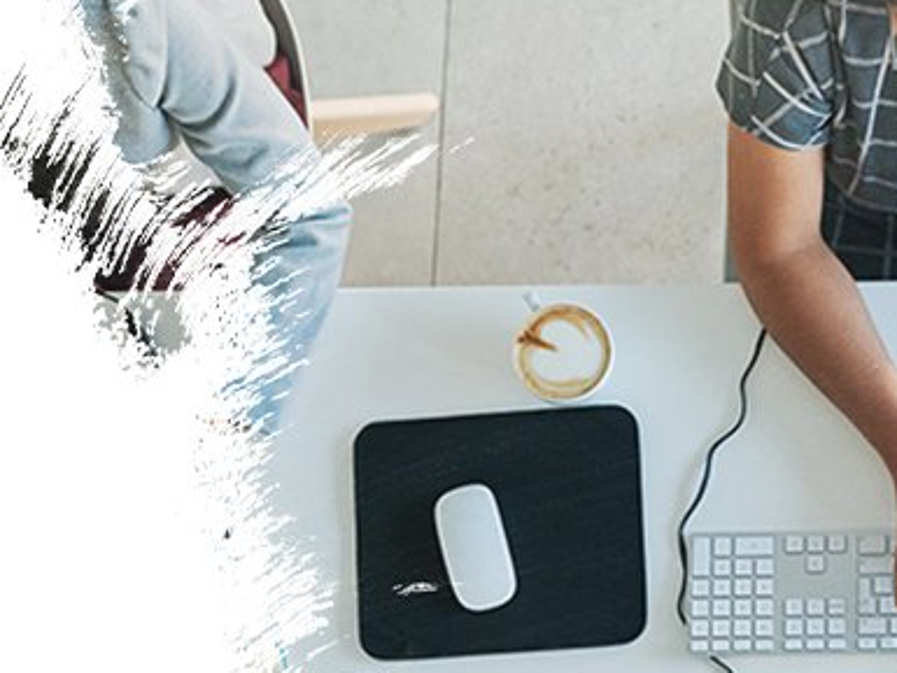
I wonder if the point at (x=870, y=208) is further away from the camera than the point at (x=674, y=196).

No.

Find the depth of the white computer mouse @ (x=476, y=548). Give it in metres.

2.1 m.

the depth at the point at (x=681, y=355) (metres)?

2.2 m.

Depth of the point at (x=450, y=366) from the viewer (metres)?

2.2 m.

